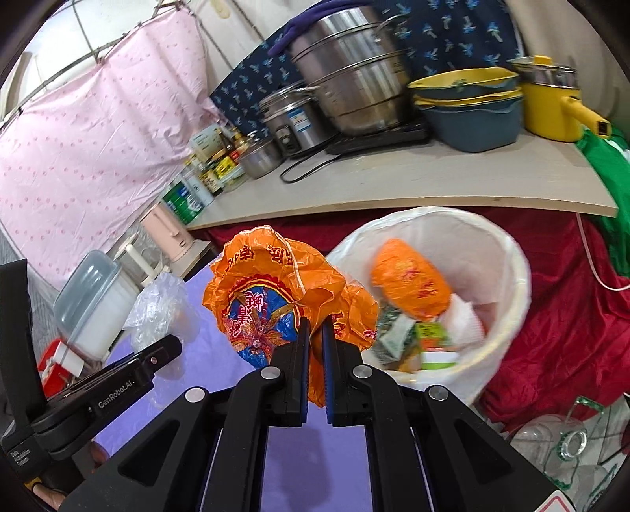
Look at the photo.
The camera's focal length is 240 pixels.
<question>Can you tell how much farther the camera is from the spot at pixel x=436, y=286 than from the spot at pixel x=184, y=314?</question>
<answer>16.3cm</answer>
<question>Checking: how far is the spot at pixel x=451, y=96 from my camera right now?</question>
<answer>27.9cm</answer>
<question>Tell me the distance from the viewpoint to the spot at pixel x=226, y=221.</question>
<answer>72.6cm</answer>
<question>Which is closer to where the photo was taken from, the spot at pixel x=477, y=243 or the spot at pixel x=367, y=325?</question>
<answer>the spot at pixel x=367, y=325</answer>
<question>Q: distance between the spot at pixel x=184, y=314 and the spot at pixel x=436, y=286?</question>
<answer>33.4cm</answer>
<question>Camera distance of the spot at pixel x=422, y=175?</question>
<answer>37.2cm</answer>
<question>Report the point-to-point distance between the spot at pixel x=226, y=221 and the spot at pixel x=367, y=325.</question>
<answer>69.3cm</answer>
